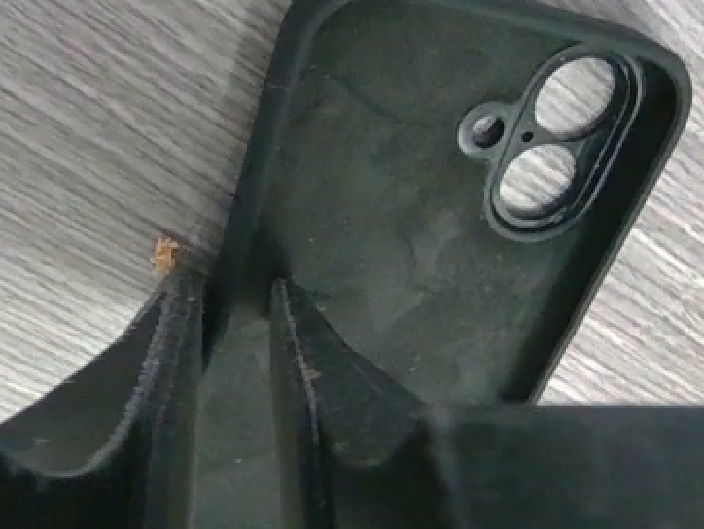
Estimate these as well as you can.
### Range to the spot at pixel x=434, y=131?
roughly 0.142 m

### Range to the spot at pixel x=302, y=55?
roughly 0.123 m

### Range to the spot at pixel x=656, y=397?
roughly 0.204 m

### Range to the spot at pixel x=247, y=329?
roughly 0.155 m

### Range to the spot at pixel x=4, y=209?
roughly 0.132 m

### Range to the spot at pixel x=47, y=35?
roughly 0.118 m

